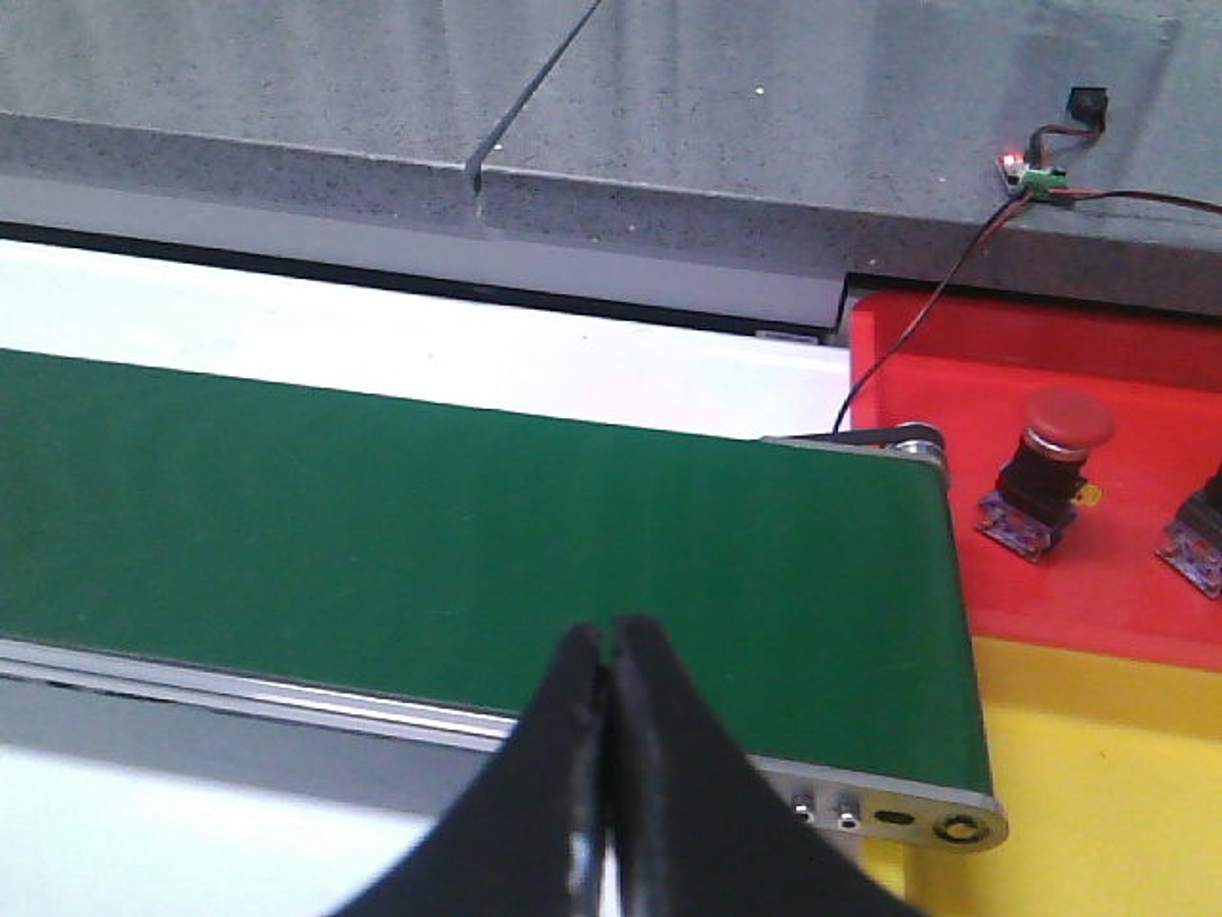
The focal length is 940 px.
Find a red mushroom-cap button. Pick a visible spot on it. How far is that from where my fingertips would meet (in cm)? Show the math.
Where the fingertips would meet: at (629, 694), depth ≈ 11.7 cm
Red mushroom-cap button: at (1072, 419), depth ≈ 40.6 cm
Ahead = object depth - fingertip depth = 40.6 - 11.7 = 28.9 cm
Right of the fingertips ≈ 19.7 cm
Down from the fingertips ≈ -3.9 cm
Straight-line distance = √(ahead² + right² + down²) = √(28.9² + 19.7² + (-3.9)²) = 35.2 cm
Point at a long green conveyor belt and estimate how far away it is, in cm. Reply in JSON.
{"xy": [316, 535], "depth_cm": 35.6}
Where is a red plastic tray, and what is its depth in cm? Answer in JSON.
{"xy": [1100, 593], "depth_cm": 43.1}
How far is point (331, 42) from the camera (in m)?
0.694
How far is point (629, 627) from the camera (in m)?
0.108
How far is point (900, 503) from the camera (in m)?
0.375
